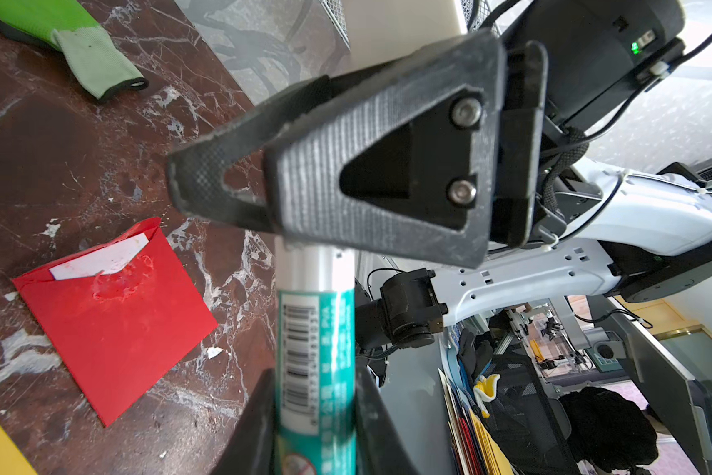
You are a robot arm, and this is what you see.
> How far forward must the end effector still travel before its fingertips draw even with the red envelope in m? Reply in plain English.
Roughly 0.100 m ahead of the tips.
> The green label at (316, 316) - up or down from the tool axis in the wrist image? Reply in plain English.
The gripper should go up.
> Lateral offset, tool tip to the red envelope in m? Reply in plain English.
From here, 0.151 m left.
